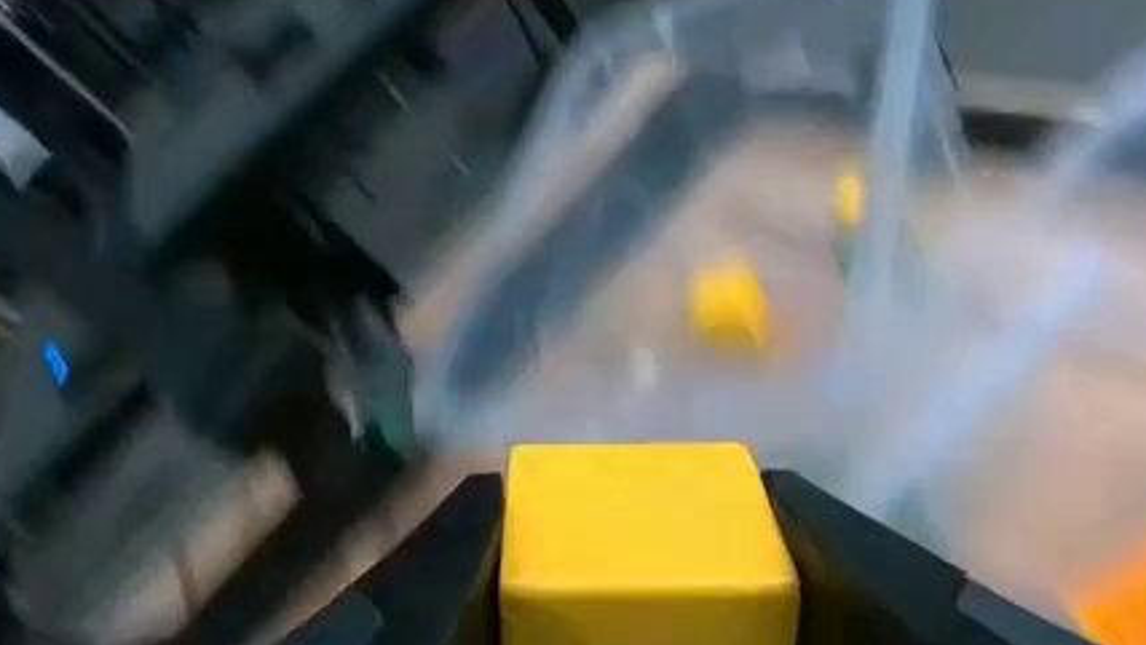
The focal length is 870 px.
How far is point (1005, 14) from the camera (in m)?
1.833
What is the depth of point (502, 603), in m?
0.084
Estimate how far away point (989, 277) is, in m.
0.405
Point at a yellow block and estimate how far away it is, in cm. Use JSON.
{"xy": [646, 568], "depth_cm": 8.5}
